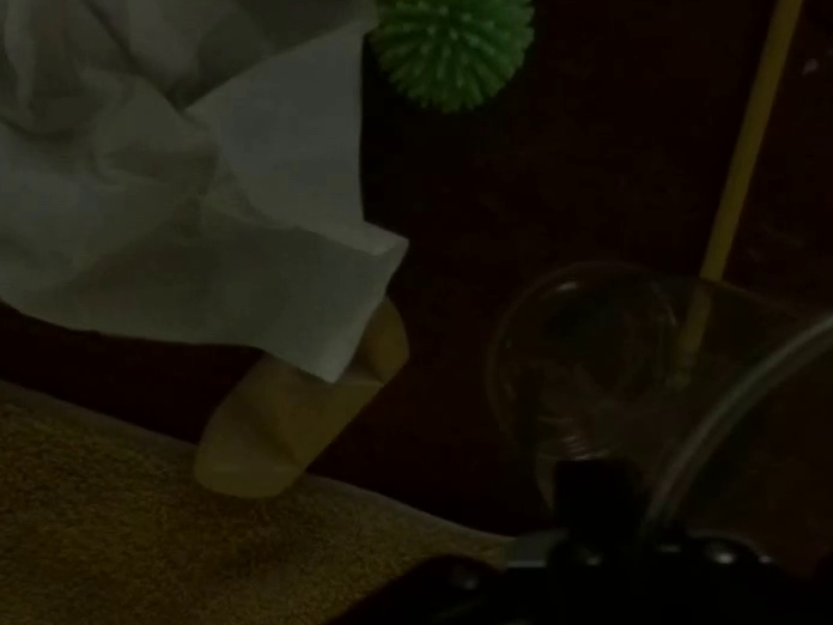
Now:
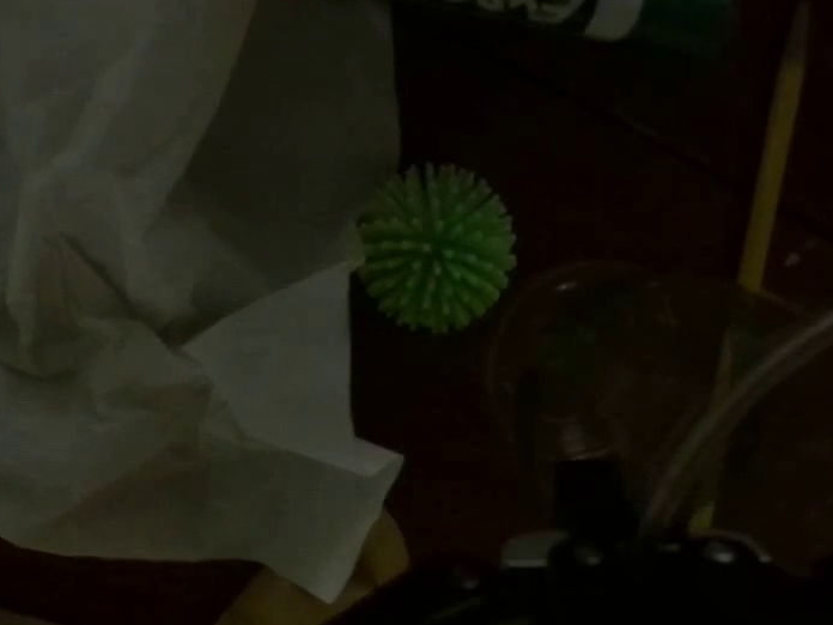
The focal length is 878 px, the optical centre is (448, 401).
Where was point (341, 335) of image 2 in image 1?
[352, 102]
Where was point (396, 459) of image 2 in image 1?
[402, 242]
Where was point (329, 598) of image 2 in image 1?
[331, 378]
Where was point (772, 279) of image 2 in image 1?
[786, 90]
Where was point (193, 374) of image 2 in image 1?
[198, 138]
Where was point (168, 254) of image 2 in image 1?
[174, 0]
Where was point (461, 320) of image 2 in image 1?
[474, 97]
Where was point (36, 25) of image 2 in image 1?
out of view
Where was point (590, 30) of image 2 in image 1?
out of view
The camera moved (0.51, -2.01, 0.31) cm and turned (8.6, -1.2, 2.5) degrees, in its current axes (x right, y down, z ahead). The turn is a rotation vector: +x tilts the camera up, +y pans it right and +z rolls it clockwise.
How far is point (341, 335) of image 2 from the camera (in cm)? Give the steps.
In image 1: (352, 102)
Lens distortion: small
Without the rotation = (352, 102) rotated by (-8.6, 1.2, -2.5) degrees = (364, 247)
Shift in y = 247 - 335 = -88 px
Pixels from centre = 247 - 401 = -154 px
Depth = (focal length * move down - pixels from centre * move ahead) / shift = (878 * (-2.01) - (-154) * 0.31) / (-88) = (-1764.78 - (-47.74)) / (-88) = -1717.04 / (-88) = 19.5 cm
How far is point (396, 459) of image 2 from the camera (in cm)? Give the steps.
In image 1: (402, 242)
Lens distortion: small
Without the rotation = (402, 242) rotated by (-8.6, 1.2, -2.5) degrees = (417, 377)
Shift in y = 377 - 459 = -82 px
Pixels from centre = 377 - 401 = -24 px
Depth = (focal length * move down - pixels from centre * move ahead) / shift = (878 * (-2.01) - (-24) * 0.31) / (-82) = (-1764.78 - (-7.44)) / (-82) = -1757.34 / (-82) = 21.4 cm
